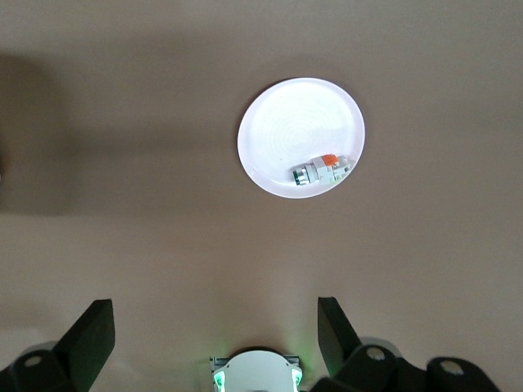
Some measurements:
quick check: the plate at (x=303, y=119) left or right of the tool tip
Right
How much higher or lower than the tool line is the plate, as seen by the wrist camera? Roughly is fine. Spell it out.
One hundred five millimetres up
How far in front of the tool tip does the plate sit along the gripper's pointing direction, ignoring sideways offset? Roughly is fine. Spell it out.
Three hundred fifty-four millimetres
